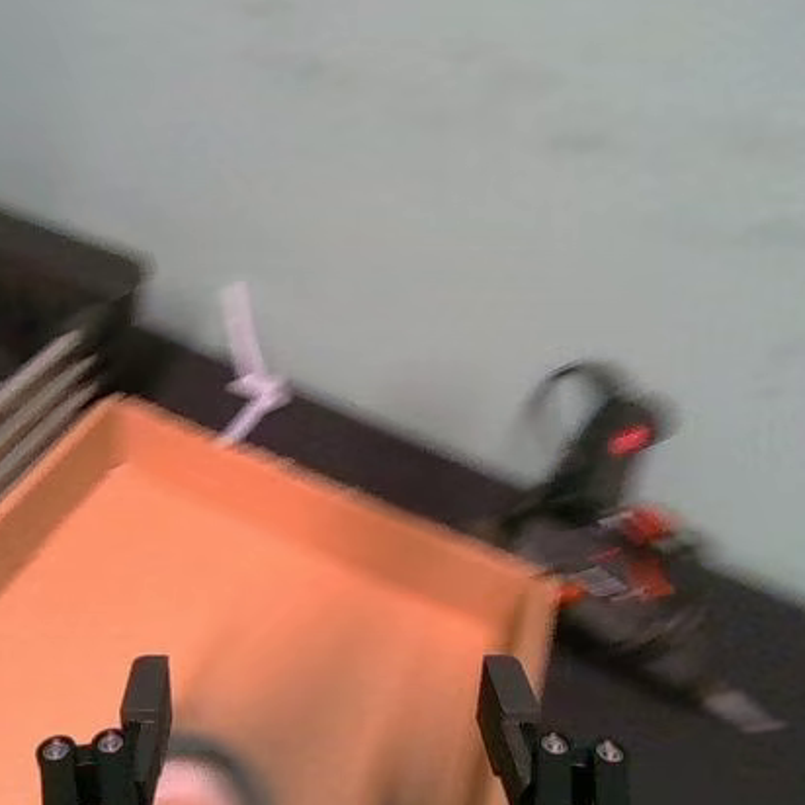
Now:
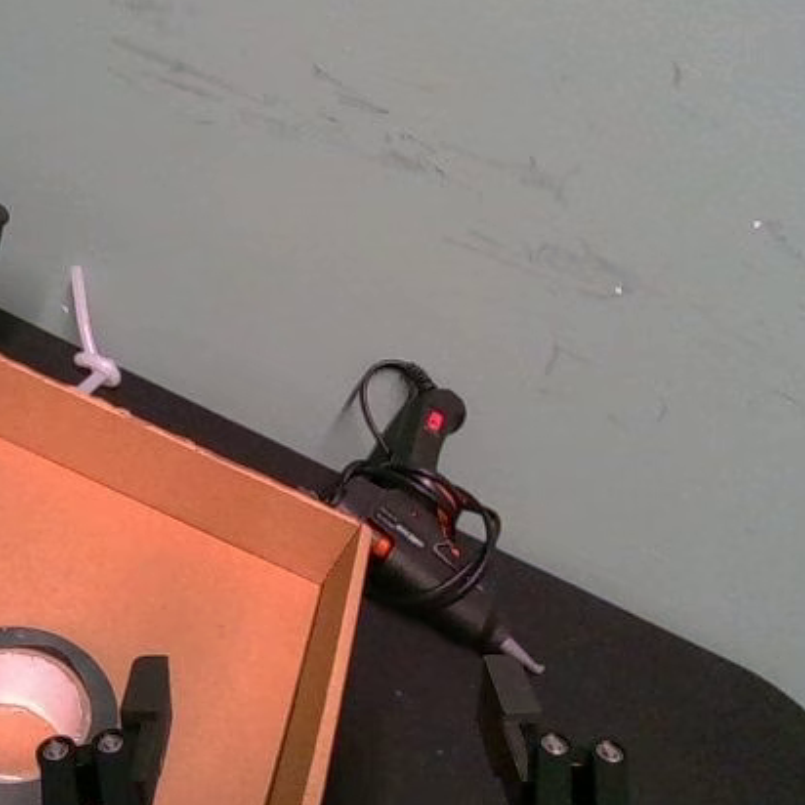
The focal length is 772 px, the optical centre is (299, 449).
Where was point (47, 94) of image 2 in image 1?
[182, 120]
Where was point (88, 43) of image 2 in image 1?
[215, 61]
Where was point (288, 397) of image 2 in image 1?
[462, 407]
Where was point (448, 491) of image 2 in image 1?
[645, 524]
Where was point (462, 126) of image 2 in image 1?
[645, 90]
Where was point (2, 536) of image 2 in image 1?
[168, 603]
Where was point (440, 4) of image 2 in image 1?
out of view
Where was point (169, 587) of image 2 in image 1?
[332, 648]
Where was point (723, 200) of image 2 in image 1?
out of view
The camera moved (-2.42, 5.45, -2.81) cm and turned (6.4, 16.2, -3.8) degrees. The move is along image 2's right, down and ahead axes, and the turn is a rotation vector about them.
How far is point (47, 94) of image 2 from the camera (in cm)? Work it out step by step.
Match in image 1: (182, 120)
Lens distortion: small
Corrected for the turn = (182, 120) rotated by (-6.4, -16.2, 3.8) degrees = (-26, 181)
Parallax in y = 181 - 94 = 87 px
Pixels from centre = 181 - 449 = -268 px
Depth = (focal length · move down - pixels from centre · move ahead) / parallax = (772 · 5.45 - (-268) · (-2.81)) / 87 = (4207.4 - 753.08) / 87 = 3454.32 / 87 = 39.7 cm
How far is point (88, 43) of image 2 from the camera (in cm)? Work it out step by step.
Match in image 1: (215, 61)
Lens distortion: small
Corrected for the turn = (215, 61) rotated by (-6.4, -16.2, 3.8) degrees = (16, 130)
Parallax in y = 130 - 43 = 87 px
Pixels from centre = 130 - 449 = -319 px
Depth = (focal length · move down - pixels from centre · move ahead) / parallax = (772 · 5.45 - (-319) · (-2.81)) / 87 = (4207.4 - 896.39) / 87 = 3311.01 / 87 = 38.1 cm
